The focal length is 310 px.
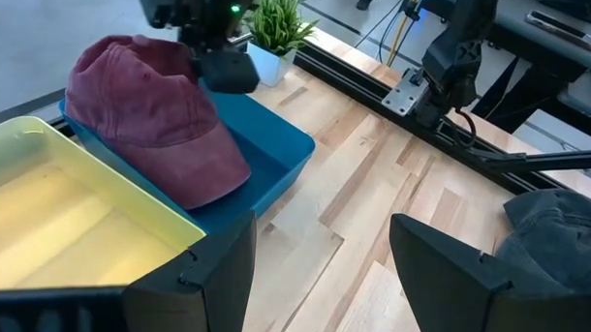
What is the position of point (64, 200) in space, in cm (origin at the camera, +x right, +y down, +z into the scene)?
(-25.8, 3.9, 34.9)

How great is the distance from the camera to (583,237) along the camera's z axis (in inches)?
15.26

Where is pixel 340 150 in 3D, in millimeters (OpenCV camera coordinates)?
(72, -24, 502)

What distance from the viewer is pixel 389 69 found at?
0.71 meters

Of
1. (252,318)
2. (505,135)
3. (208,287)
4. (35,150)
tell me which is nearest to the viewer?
(208,287)

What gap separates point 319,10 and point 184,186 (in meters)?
2.87

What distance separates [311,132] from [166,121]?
0.25 meters

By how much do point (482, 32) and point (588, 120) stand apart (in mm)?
461

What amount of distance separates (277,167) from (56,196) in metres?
0.26

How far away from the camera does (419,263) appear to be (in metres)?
0.09

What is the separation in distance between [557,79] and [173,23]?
819mm

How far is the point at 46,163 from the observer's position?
0.37 metres

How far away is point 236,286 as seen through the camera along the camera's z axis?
8.1 cm

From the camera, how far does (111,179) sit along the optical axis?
0.33 metres

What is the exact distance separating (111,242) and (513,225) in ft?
1.77

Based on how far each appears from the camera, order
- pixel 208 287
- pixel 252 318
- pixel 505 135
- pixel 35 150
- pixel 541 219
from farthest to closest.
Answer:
1. pixel 505 135
2. pixel 541 219
3. pixel 35 150
4. pixel 252 318
5. pixel 208 287

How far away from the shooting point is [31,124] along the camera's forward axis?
340 mm

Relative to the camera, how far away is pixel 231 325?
3.08 inches

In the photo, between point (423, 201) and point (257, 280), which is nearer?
point (257, 280)

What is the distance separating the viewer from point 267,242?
0.37 metres

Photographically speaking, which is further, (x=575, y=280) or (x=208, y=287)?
(x=575, y=280)

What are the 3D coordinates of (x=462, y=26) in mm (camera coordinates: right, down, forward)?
(235, -196, 437)

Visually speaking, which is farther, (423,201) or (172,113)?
(423,201)
